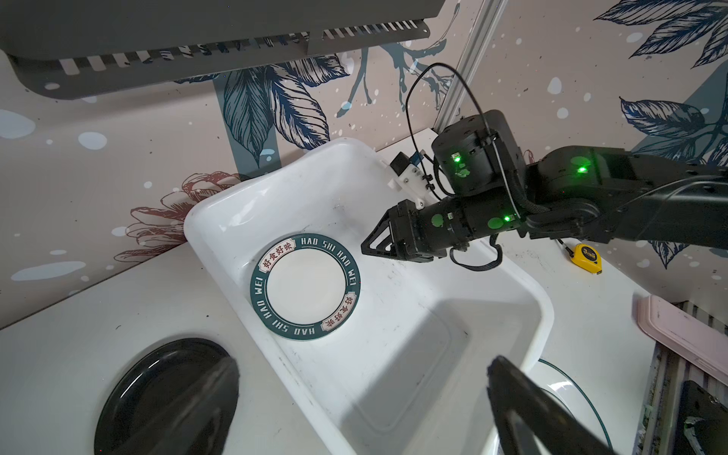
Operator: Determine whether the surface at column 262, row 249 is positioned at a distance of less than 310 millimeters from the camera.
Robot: no
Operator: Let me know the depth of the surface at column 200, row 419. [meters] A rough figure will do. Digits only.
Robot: 0.07
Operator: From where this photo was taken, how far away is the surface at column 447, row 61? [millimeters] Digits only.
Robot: 686
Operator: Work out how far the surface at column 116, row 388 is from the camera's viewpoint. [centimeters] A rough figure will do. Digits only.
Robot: 32
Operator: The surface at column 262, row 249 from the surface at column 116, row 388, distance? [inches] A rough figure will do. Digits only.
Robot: 10
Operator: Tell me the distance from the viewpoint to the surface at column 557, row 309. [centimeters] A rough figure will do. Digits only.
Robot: 51
